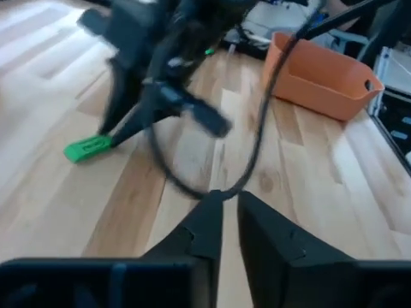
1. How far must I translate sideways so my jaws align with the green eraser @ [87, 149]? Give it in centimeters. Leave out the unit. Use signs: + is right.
-12.8
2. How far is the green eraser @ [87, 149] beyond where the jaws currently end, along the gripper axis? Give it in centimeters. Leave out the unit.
15.6
